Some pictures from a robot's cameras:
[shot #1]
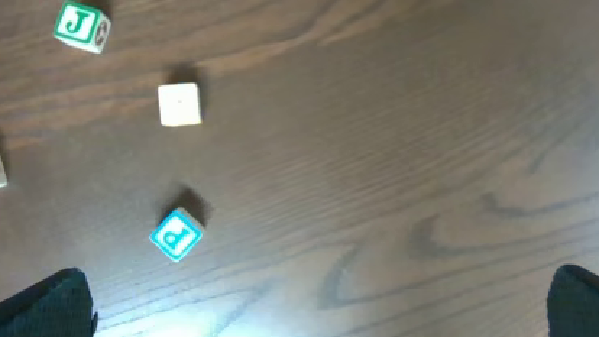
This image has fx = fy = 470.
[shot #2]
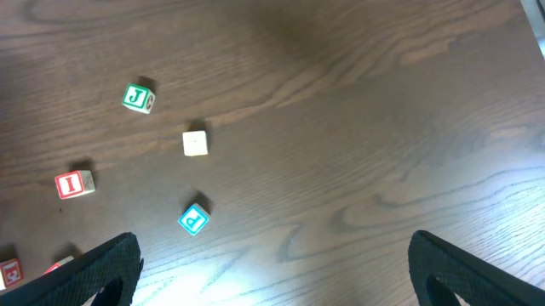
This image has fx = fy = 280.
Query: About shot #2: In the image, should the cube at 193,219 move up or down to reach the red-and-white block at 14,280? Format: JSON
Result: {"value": "down"}
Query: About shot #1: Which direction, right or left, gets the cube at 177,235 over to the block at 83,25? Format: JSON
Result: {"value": "left"}
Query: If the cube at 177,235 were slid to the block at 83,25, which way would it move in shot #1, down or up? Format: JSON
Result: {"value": "up"}
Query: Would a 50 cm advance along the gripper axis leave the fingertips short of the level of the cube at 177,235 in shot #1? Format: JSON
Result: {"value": false}
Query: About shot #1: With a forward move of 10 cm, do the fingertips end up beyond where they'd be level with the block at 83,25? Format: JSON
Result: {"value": false}
